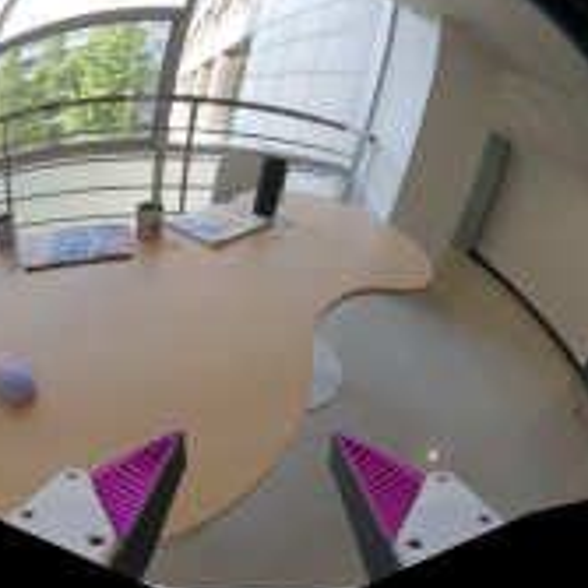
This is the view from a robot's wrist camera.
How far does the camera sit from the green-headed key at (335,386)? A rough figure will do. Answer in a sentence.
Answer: This image doesn't seem to have a green-headed key in it.
Where in the image do you see the big curvy wooden table, and how far from the camera (in mm)?
Answer: (163,336), 472 millimeters
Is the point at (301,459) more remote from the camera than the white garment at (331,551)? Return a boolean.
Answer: I can't find the white garment in this picture.
